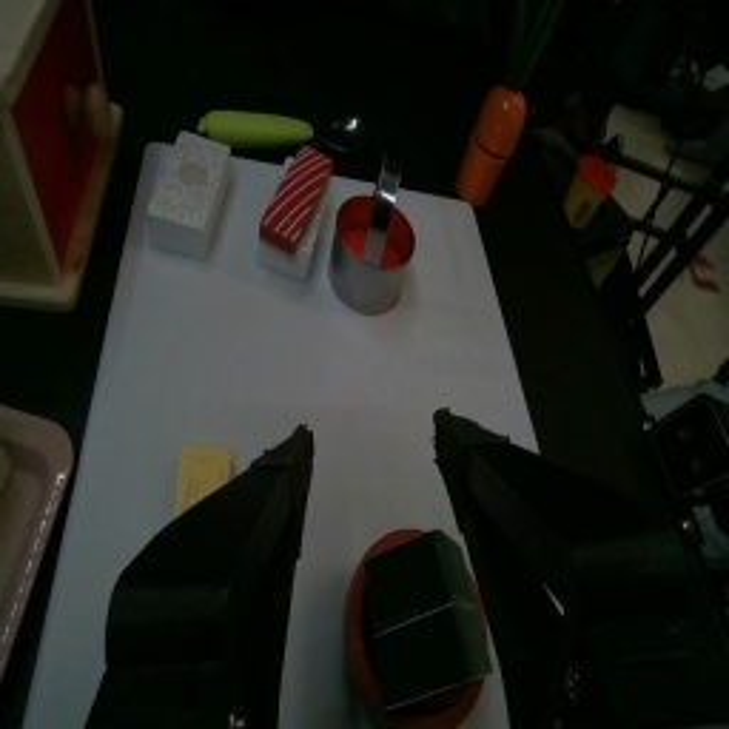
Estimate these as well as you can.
What's the length of the vector from the red bowl near column 357, row 630 to point column 135, row 323?

Straight line: 0.191 meters.

distance from camera to the red bowl near column 357, row 630?

Around 0.192 meters.

distance camera point column 135, row 323

Approximately 0.272 meters.

In this image, is point column 625, row 271 over 0.89 meters away from the camera? Yes or no?

yes

Checking: how far is point column 86, row 169 from my camera right now?

Point column 86, row 169 sits about 0.294 meters away.

Which lies at a shorter distance from the camera: point column 385, row 653 or point column 27, row 505?

Point column 385, row 653 is nearer.

